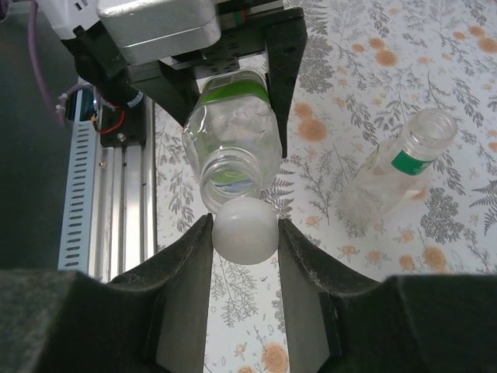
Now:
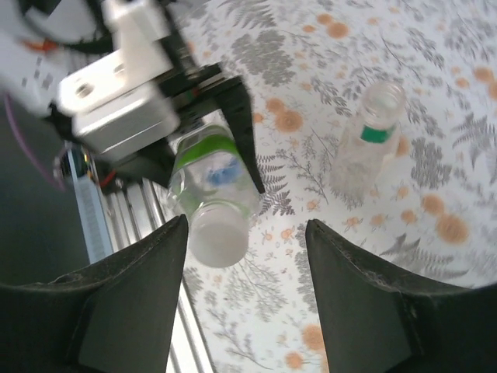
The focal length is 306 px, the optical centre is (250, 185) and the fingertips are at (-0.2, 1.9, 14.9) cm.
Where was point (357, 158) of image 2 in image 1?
[375, 186]
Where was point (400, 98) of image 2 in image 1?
[448, 133]
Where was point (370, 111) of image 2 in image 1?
[413, 135]
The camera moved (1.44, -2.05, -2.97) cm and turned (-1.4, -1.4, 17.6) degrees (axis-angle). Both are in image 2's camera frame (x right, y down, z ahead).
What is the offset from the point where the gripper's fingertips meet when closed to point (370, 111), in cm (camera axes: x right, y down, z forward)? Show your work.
Match in image 1: (413, 135)
Lens distortion: small
Without the rotation = (413, 135) rotated by (1.4, 1.4, -17.6) degrees = (399, 78)
Shift in y = 78 - 111 = -33 px
Pixels from centre = 78 - 185 = -107 px
Depth = (focal length * move down - pixels from centre * move ahead) / shift = (306 * (-2.05) - (-107) * (-2.97)) / (-33) = (-627.3 - 317.79) / (-33) = -945.09 / (-33) = 28.6 cm
Right of the camera = (x - centre x) * depth / focal length = (370 - 250) * 28.6 / 306 = 11.2 cm
Down from the camera = (y - centre y) * depth / focal length = (111 - 185) * 28.6 / 306 = -6.9 cm
From the fingertips = (right, down, depth) - fingertips = (11.2, -6.9, 28.6) - (-0.2, 1.9, 14.9) = (11.4, -8.8, 13.7) cm
Would closing now pinch that exact spot? no
